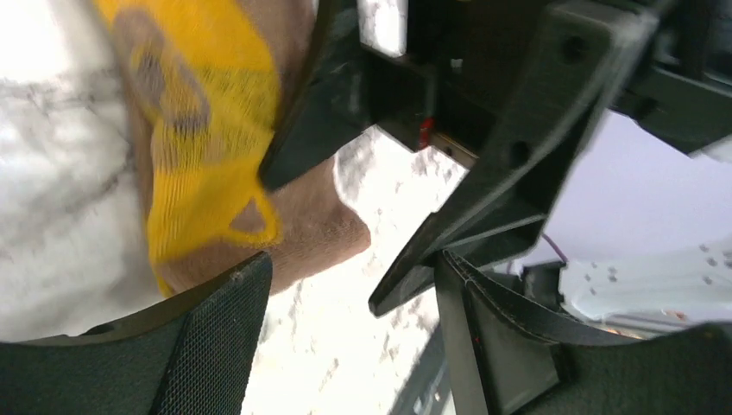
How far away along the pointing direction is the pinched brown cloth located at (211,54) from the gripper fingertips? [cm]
Estimated 8.3 cm.
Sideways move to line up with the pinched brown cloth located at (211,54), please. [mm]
About 64 mm to the left, I think.
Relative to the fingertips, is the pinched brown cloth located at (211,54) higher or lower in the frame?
The pinched brown cloth located at (211,54) is higher in the frame.
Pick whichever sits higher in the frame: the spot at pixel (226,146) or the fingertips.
The spot at pixel (226,146) is higher in the frame.
